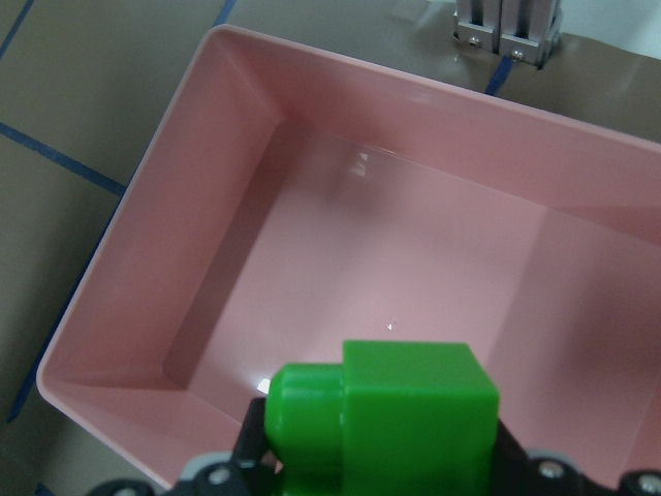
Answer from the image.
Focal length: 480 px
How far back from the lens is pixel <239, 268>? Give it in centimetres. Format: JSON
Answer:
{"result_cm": 36.2}
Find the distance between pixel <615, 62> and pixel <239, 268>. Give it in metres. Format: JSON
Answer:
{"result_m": 0.297}
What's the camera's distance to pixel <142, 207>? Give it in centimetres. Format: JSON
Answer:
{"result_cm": 29.0}
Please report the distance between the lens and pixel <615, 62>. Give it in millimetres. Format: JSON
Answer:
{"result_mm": 315}
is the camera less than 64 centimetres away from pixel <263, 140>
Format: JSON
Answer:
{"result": true}
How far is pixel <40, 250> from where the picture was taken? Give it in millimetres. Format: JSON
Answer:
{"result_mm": 430}
